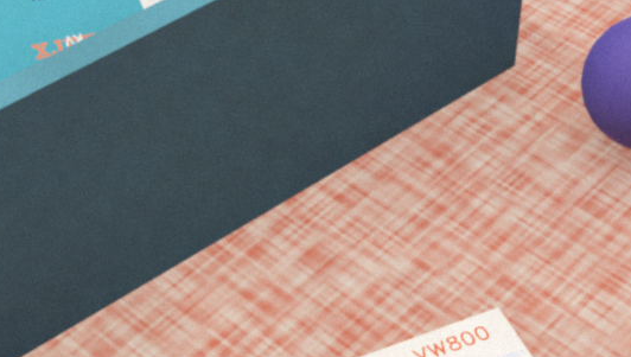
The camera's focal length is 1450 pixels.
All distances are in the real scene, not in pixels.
### How far from the spot at pixel 499,44 is the spot at pixel 142,249? Use a full sentence.
Taking depth into account, the spot at pixel 142,249 and the spot at pixel 499,44 are 187 mm apart.

### distance camera the spot at pixel 480,163
Use a full sentence.
The distance between the lens and the spot at pixel 480,163 is 608 mm.

### If I'm looking through this camera, how far away is the spot at pixel 499,44? Use a full sentence.
The distance between the lens and the spot at pixel 499,44 is 632 mm.

### How far is the spot at pixel 480,163 from the spot at pixel 76,50? Use a full sentence.
The segment joining the spot at pixel 480,163 and the spot at pixel 76,50 has a length of 200 mm.

